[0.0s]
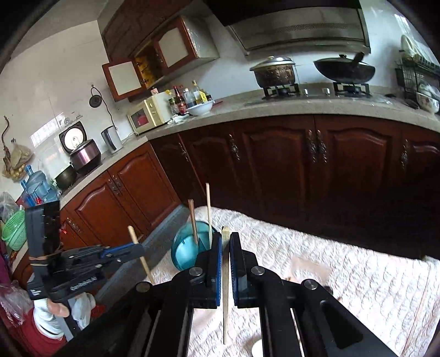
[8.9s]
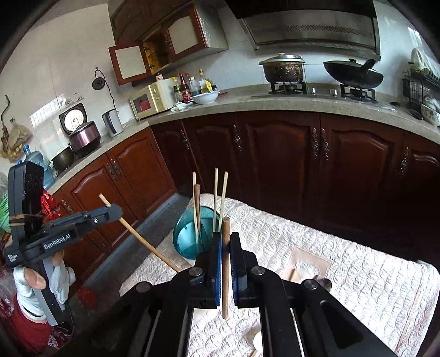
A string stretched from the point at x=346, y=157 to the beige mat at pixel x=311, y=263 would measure 51.8 cm.
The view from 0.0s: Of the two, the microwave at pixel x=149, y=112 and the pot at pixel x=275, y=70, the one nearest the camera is the pot.
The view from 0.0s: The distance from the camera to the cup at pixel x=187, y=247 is 39.7 cm.
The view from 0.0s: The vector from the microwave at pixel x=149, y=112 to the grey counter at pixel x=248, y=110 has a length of 104.1 cm.
